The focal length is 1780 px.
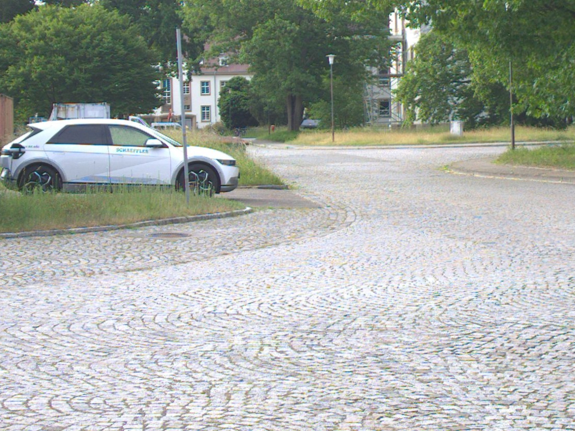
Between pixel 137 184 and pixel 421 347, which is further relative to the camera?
pixel 137 184

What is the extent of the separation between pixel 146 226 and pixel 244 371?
15.8 metres

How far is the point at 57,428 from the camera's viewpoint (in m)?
9.16

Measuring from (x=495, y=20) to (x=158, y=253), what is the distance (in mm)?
30876

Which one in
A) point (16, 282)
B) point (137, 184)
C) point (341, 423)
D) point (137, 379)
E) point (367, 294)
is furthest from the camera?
point (137, 184)

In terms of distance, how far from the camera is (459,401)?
10.1m

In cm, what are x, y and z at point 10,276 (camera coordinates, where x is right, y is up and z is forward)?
(-312, -69, 2004)

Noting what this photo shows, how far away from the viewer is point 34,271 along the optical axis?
20.7 meters

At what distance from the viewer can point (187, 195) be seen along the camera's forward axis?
95.6ft

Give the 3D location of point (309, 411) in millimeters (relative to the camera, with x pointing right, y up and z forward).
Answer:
(120, -1049, 9624)

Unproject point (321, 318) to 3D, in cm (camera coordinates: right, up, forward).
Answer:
(26, -80, 1381)

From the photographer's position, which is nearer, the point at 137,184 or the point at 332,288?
the point at 332,288

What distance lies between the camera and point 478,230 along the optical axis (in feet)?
81.0

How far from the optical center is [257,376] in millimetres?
10755

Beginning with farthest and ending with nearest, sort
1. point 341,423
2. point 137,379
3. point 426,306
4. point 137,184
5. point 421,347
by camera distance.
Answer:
point 137,184 → point 426,306 → point 421,347 → point 137,379 → point 341,423

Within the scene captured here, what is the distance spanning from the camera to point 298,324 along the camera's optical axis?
13390mm

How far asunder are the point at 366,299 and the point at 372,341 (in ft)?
8.02

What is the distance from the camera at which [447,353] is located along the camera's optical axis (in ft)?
39.7

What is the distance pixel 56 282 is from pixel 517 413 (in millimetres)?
10422

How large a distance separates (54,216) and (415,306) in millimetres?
12721

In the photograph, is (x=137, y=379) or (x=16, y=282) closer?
(x=137, y=379)

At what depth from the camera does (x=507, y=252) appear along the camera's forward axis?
19997 mm

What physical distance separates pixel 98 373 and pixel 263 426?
7.60ft
